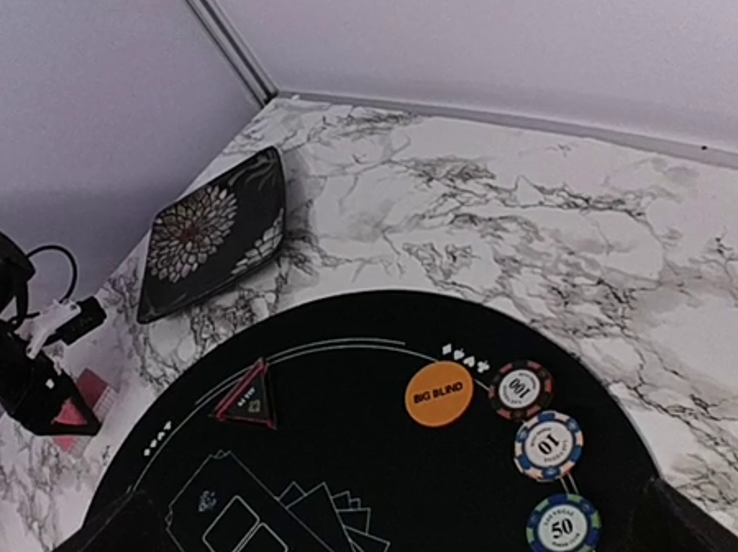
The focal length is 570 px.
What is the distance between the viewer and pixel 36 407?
45.7cm

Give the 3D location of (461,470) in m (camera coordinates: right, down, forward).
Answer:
(0.057, 0.122, 0.337)

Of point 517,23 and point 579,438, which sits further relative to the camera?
point 517,23

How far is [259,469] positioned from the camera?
409 millimetres

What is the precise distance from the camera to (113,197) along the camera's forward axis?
2.441 ft

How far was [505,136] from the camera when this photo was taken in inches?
20.20

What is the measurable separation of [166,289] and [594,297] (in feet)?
1.45

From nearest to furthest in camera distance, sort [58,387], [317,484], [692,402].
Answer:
[692,402] → [317,484] → [58,387]

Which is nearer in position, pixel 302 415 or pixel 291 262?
pixel 302 415

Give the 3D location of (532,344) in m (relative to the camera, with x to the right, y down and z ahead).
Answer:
(0.109, 0.047, 0.369)

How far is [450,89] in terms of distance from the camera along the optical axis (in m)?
0.58

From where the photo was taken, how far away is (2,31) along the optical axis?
57.0 centimetres

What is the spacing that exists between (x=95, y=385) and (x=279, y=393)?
254mm

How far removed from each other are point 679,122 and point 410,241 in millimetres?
255

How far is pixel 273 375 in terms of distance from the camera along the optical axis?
46.0 centimetres

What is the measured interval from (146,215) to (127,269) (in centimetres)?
11.8

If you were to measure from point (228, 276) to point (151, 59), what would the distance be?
0.39 m

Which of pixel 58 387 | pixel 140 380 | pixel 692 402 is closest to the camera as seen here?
pixel 692 402

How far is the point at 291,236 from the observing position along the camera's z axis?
57.2 centimetres

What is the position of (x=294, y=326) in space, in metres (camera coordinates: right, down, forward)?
(-0.065, 0.044, 0.486)

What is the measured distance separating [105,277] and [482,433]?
623 mm

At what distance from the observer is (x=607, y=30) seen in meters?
0.39

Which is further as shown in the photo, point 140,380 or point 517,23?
point 140,380
